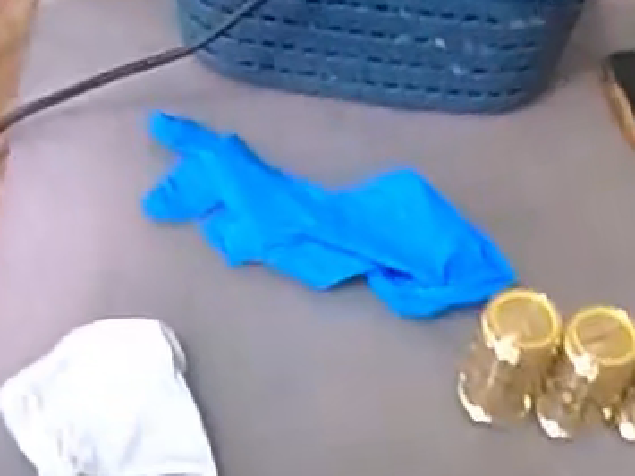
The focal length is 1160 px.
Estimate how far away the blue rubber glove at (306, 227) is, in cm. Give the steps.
Edges: (162, 175), (515, 283)
True size ≈ 17.2 cm
Apparent size = √((515 − 162)² + (283 − 175)²) = 369 px
Distance = focal length × true size ÷ apparent size = 1160 × 17.2 ÷ 369 = 54.1 cm
